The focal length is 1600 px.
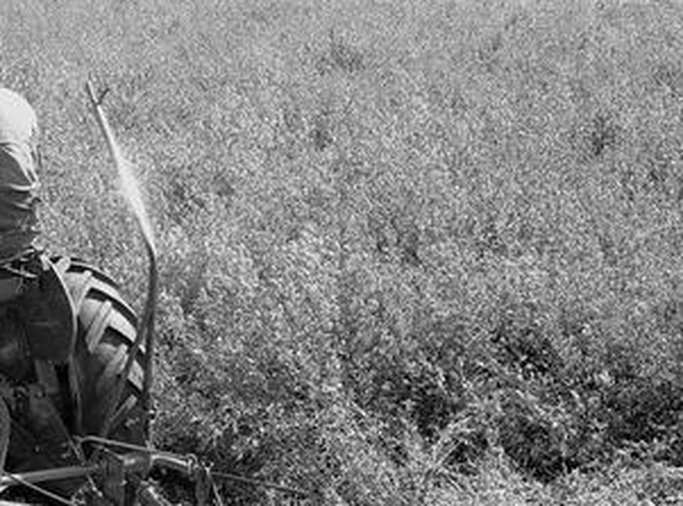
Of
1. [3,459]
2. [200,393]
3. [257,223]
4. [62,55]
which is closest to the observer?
[3,459]

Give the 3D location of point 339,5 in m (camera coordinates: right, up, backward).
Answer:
(-0.03, 2.61, -16.89)

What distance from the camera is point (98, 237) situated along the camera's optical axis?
26.5 ft

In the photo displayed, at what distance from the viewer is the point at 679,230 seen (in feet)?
25.5

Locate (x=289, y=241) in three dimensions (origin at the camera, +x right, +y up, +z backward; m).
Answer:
(-0.26, 0.06, -8.04)

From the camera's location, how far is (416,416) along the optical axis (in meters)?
6.61

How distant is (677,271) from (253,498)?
7.03ft

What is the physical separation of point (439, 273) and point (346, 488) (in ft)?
4.54

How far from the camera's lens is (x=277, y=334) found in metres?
6.48

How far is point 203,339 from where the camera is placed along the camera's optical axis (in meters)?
6.85

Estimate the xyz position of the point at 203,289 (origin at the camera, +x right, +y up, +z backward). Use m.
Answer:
(-0.61, -0.16, -7.07)

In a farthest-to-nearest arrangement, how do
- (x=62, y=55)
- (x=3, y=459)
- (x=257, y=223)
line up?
(x=62, y=55) > (x=257, y=223) > (x=3, y=459)

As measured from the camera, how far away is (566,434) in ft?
20.2

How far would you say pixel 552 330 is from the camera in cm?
669

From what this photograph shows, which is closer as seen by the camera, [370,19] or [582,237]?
[582,237]

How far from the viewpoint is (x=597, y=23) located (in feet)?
47.4

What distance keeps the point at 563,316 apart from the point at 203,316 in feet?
5.19

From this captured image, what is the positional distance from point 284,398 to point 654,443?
1.46 metres

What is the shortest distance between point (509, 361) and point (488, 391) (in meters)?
0.25

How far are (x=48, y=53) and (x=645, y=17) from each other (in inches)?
215

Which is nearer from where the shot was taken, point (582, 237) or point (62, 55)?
point (582, 237)

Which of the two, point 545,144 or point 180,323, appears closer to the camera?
point 180,323

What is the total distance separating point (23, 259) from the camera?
541cm
